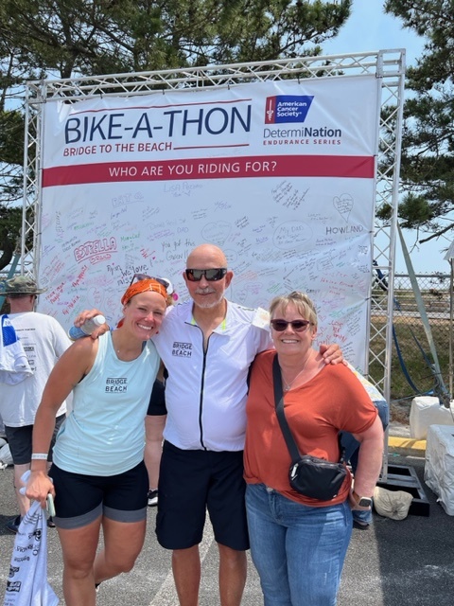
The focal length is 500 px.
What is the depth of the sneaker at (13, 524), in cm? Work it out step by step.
Edge pixels: (20, 514), (13, 533)
Actual size across the line of sight ≈ 14.8 cm
Size in the image = √((20 − 13)² + (533 − 514)²) = 20 px
Depth = focal length × actual size / size in the image = 500 × 14.8 / 20 = 370.0 cm
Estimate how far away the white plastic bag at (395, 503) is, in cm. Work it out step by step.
Edge pixels: (373, 497), (411, 504)
Actual size across the line of sight ≈ 30.1 cm
Size in the image = √((411 − 373)² + (504 − 497)²) = 39 px
Depth = focal length × actual size / size in the image = 500 × 30.1 / 39 = 385.9 cm
